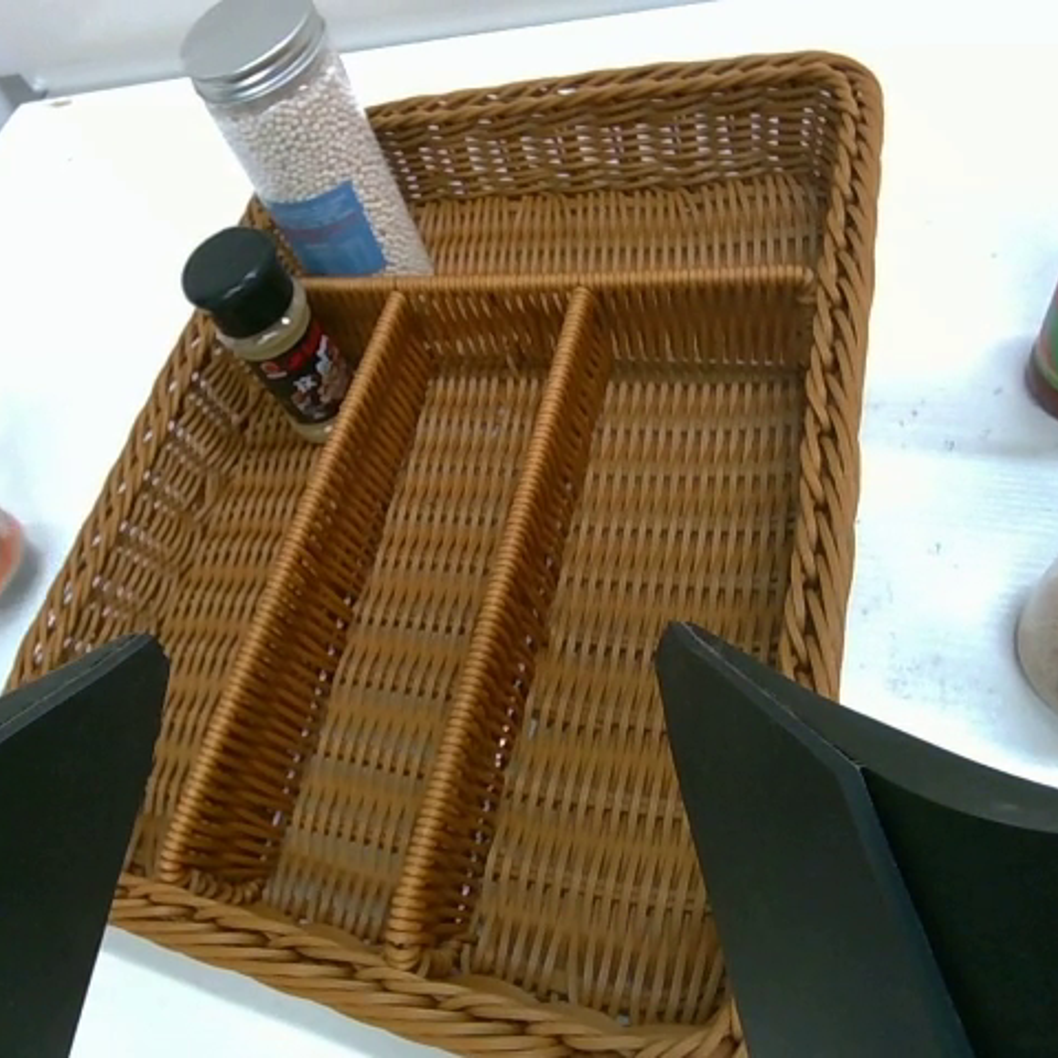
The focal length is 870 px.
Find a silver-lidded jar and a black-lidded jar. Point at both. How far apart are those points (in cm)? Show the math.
Silver-lidded jar: at (265, 67), depth ≈ 32.3 cm
Black-lidded jar: at (241, 285), depth ≈ 33.1 cm
Gap across the image ≈ 8.1 cm
Depth gap = 33.1 − 32.3 = 0.8 cm
Total distance = √(gap across the image² + depth gap²) = √(8.1² + 0.8²) = 8.1 cm
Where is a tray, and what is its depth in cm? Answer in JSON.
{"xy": [589, 309], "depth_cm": 34.5}
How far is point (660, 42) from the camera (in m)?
0.499
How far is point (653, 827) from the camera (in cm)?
28.5
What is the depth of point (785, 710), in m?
0.100
